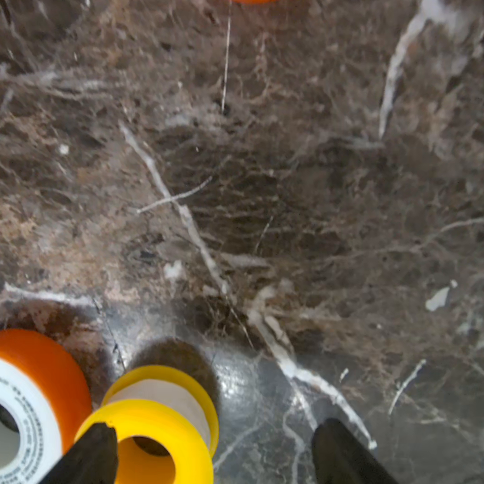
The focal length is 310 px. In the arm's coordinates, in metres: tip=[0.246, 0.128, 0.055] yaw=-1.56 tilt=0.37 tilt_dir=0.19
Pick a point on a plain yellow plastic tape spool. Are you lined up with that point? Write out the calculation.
Plain yellow plastic tape spool: pixel (196, 469)
Going straight down, the gripper lands at: (223, 368)
Gap right in the picture ≈ -0.008 m
Gap up in the picture ≈ -0.028 m
Picture right, in the arm's axes = (cos(yaw), sin(yaw)) = (cos(-1.56), sin(-1.56)) = (0.011, -1.000)
Picture up, in the arm's axes = (-sin(yaw), cos(yaw)) = (1.000, 0.011)
Move = gap right × picture right + gap up × picture up = -0.008 × (0.011, -1.000) + (-0.028) × (1.000, 0.011) = (-0.028, 0.008) m
Goal = tip + move = (0.246, 0.128) + (-0.028, 0.008) = (0.218, 0.136) m
Distance to move = √((-0.028)² + 0.008²) = 0.029 m
Lined up (within 0.02 m)? 0.029 ≥ 0.02, so no
